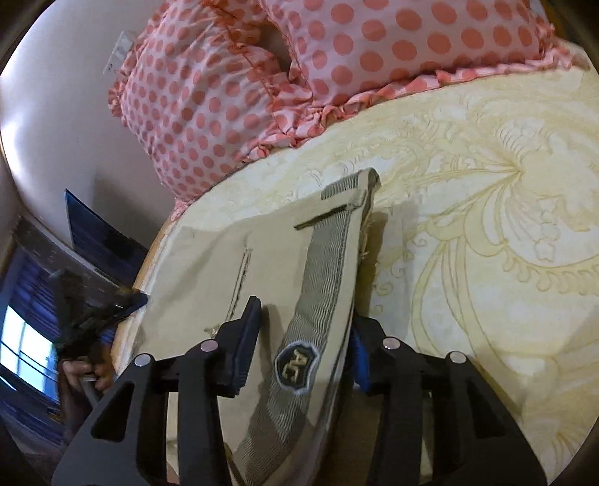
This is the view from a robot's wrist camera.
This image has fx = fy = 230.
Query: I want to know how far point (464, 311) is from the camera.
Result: 3.2 inches.
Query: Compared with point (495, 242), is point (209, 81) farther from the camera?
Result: Yes.
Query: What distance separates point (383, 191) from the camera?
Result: 5.9 inches.
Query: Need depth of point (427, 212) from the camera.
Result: 4.6 inches.
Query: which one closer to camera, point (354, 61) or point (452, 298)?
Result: Point (452, 298).
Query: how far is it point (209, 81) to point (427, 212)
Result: 15.9 inches.
